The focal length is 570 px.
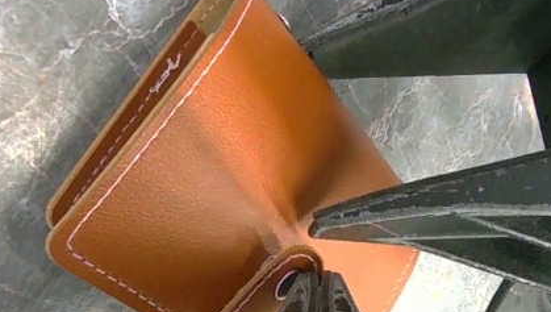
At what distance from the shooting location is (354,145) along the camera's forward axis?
0.533 ft

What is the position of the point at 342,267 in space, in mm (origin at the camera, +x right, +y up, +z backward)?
(20, -33, -166)

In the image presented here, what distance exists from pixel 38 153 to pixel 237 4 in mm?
53

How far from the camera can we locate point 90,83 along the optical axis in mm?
129

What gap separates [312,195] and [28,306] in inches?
2.84

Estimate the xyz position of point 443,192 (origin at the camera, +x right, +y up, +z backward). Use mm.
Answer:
(38, -8, -123)

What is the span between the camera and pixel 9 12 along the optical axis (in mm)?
118

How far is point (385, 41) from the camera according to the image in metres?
0.151

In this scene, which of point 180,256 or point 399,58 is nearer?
point 180,256

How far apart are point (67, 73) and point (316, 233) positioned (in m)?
0.068

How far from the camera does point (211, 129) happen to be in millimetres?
129

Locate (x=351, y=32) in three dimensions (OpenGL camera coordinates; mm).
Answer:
(20, 31, -148)

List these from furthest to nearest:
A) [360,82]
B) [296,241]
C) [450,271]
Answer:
[450,271], [360,82], [296,241]

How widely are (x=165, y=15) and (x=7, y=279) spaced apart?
0.068 metres

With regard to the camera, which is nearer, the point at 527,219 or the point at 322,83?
the point at 527,219

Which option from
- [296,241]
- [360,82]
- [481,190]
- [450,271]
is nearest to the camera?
[481,190]

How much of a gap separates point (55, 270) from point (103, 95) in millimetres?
40

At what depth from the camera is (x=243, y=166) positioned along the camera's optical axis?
135 mm

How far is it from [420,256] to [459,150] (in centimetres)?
4.6

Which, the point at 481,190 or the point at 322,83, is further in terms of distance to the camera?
the point at 322,83

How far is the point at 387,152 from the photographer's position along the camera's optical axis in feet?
0.646

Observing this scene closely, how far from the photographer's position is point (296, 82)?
0.145 metres

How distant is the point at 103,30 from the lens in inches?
5.14
